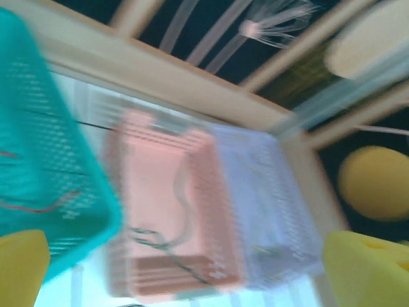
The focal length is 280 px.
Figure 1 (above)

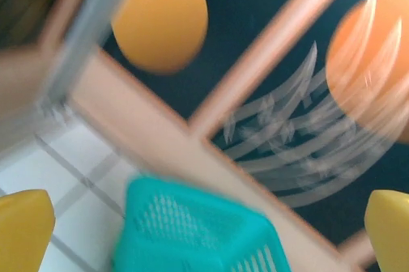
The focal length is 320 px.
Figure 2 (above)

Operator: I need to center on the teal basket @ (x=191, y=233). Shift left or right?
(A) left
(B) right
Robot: (A) left
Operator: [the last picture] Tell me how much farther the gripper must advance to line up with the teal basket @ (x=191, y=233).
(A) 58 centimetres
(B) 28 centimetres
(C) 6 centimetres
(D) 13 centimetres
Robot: (B) 28 centimetres
